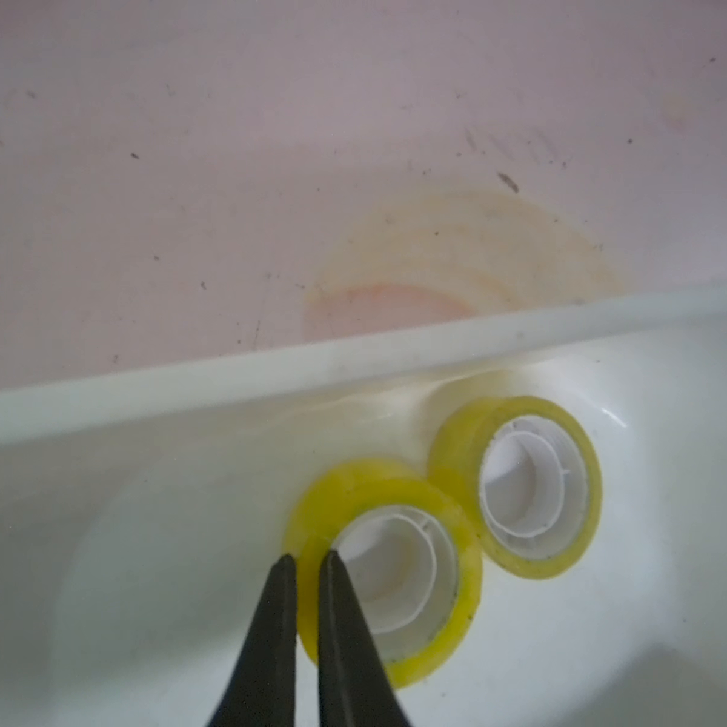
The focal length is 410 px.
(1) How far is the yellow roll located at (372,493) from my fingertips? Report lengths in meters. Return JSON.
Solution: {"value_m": 0.025}
